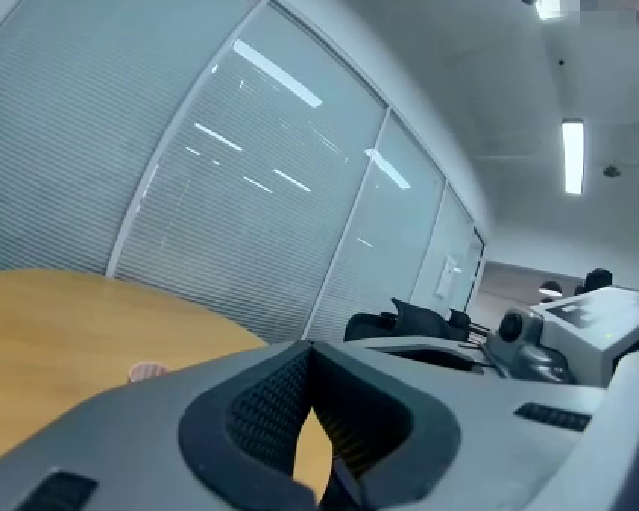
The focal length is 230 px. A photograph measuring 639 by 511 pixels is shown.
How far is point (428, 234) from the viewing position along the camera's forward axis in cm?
211.7

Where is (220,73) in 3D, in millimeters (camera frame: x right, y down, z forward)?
(-460, -845, 824)

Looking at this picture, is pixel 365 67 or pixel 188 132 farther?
pixel 365 67

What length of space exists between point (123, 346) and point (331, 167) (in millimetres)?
1279

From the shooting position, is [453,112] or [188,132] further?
[453,112]

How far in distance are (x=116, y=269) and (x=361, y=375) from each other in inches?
43.87

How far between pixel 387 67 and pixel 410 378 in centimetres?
208.2

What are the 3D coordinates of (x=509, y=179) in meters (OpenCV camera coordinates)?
(3.119, -1.168, 3.023)

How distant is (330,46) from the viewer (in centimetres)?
108.7

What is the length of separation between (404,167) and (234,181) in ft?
4.424

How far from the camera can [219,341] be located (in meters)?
0.730

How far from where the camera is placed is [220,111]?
2.891 feet

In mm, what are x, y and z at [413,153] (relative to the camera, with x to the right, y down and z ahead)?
(807, -850, 1754)

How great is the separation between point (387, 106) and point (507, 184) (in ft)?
10.653

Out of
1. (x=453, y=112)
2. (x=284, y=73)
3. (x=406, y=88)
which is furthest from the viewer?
(x=453, y=112)

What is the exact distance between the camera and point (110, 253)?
0.748 m

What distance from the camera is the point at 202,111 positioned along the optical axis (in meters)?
0.835

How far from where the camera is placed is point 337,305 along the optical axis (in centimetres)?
158.0

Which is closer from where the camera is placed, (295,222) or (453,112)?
(295,222)

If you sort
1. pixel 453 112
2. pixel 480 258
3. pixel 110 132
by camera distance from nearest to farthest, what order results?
pixel 110 132 → pixel 453 112 → pixel 480 258

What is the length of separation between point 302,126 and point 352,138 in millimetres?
379

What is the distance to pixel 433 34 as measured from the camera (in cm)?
150.8

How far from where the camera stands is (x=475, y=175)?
8.618 ft
